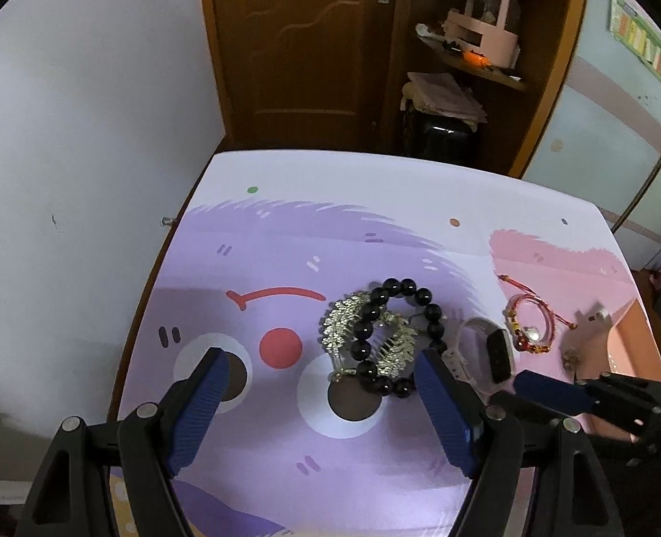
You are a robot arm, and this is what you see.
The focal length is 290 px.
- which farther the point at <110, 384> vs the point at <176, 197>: The point at <176, 197>.
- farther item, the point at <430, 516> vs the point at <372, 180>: The point at <372, 180>.
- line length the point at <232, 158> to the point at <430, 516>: 44.3 cm.
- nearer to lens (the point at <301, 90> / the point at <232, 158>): The point at <232, 158>.
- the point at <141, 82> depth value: 66.9 cm.
